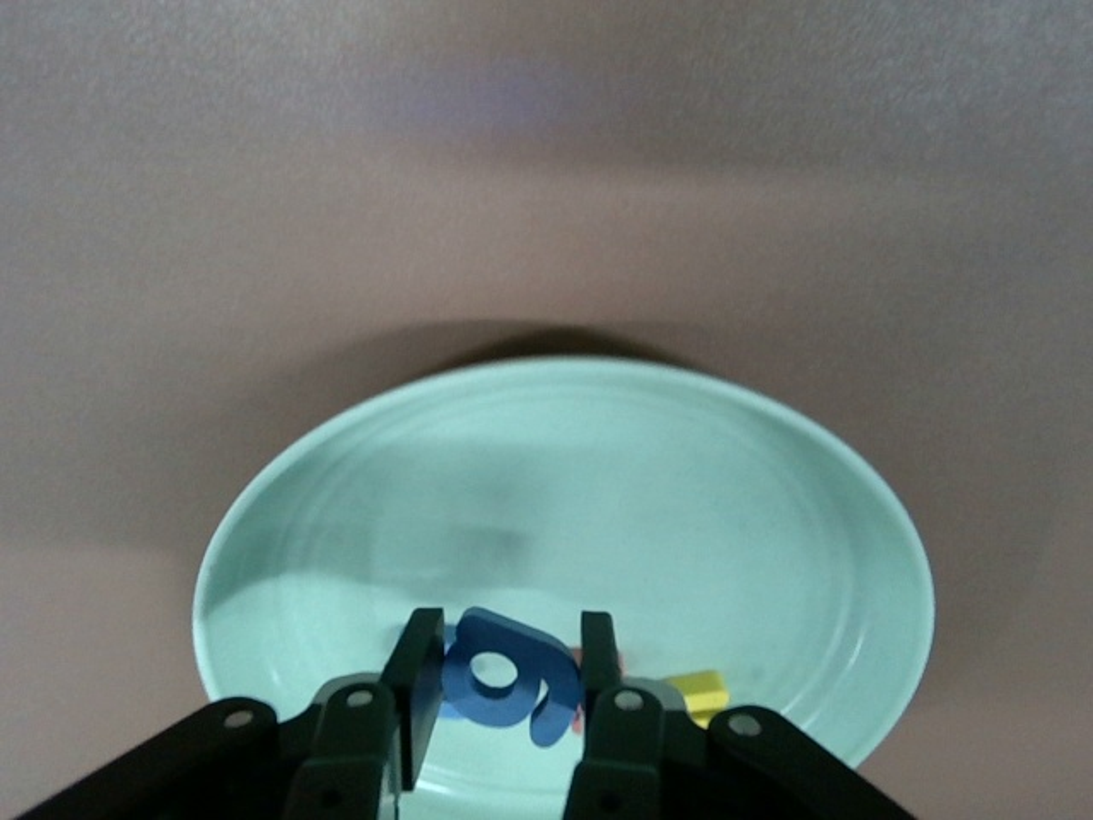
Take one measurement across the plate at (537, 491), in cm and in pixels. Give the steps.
True span ≈ 17.0 cm
Opposite edges: (225, 520), (929, 577)
Span in the image = √((929 − 225)² + (577 − 520)²) = 706 px
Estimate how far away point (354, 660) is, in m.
0.210
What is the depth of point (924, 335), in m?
0.163
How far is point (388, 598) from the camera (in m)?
0.199
